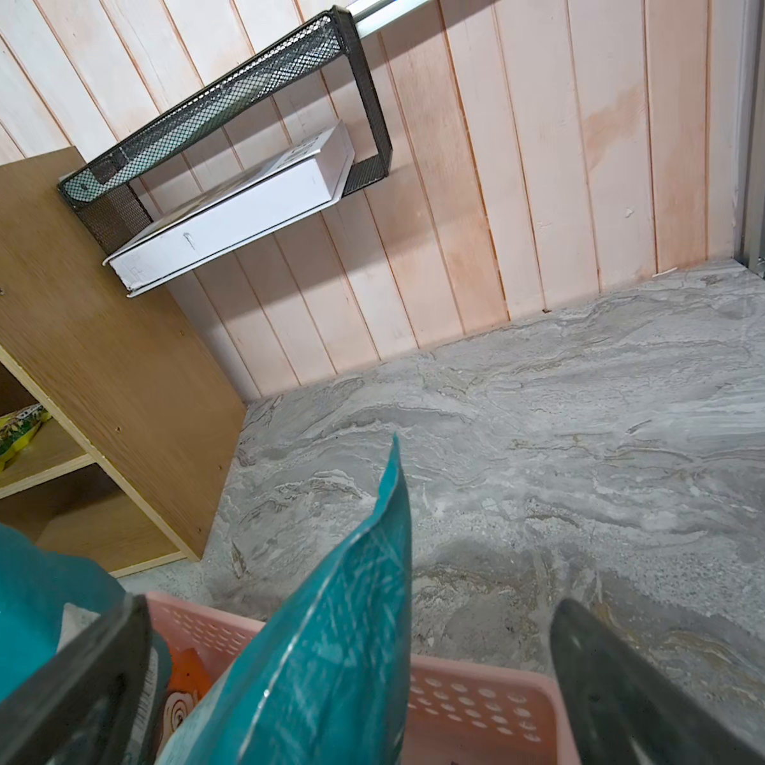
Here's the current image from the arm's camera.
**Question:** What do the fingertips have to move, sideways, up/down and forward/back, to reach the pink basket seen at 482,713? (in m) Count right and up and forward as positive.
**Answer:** (0.075, -0.181, 0.077)

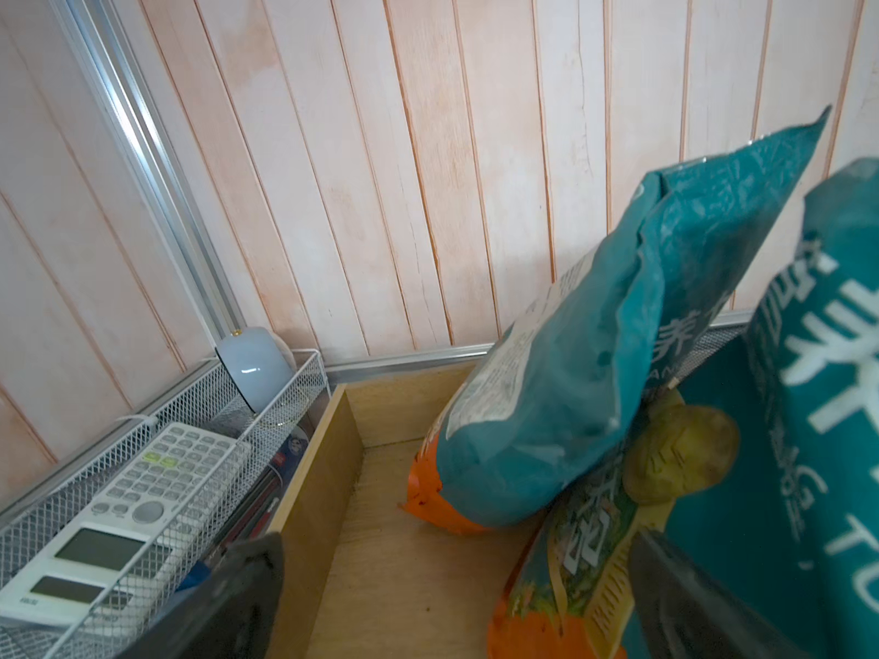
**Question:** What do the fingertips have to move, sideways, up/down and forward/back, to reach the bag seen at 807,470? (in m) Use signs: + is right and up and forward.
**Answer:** (0.087, 0.020, 0.005)

